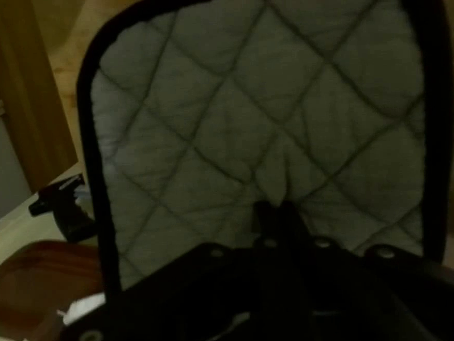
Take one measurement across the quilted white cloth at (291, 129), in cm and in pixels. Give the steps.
True size ~ 15.0 cm
Endpoints: (100, 151), (424, 115)
Apparent size = sqrt((424 - 100)**2 + (151 - 115)**2) = 326 px
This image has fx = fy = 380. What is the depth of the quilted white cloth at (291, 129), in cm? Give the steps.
Depth = focal length * true size / apparent size = 380 * 15.0 / 326 = 17.5 cm
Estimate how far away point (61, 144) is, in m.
1.734
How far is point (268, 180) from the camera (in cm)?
17.7
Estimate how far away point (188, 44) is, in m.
0.173
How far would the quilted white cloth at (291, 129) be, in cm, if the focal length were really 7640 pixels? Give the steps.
Depth = focal length * true size / apparent size = 7640 * 15.0 / 326 = 351.5 cm
